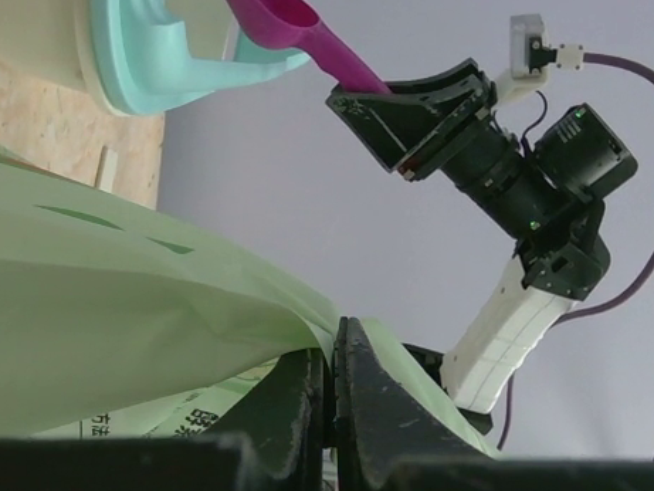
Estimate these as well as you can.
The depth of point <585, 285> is 21.1 inches.
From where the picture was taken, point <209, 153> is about 37.6 inches away.
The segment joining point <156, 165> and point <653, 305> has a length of 32.8 inches.
